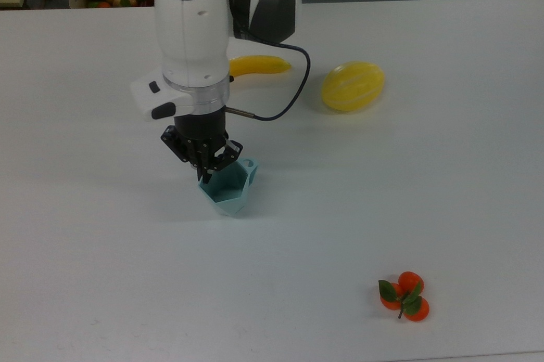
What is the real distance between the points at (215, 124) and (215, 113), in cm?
1.8
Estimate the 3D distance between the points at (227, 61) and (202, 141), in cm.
14.7
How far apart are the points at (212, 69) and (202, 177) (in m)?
0.250
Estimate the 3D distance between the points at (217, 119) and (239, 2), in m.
0.162
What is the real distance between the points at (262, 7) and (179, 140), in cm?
26.0
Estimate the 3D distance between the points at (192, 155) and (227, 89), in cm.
14.7
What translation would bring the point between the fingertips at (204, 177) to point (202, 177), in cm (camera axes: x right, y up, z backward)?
-0.2, 0.0, 0.6
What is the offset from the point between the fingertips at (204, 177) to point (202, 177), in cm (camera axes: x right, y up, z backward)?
-0.3, 0.0, 0.6
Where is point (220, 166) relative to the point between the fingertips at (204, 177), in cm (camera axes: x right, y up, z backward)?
3.6, 1.8, 5.5
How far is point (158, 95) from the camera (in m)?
0.599
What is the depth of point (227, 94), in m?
0.641
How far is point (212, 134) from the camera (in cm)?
67.2
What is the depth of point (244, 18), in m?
0.603
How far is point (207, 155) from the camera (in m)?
0.720
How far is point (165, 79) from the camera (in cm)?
60.4
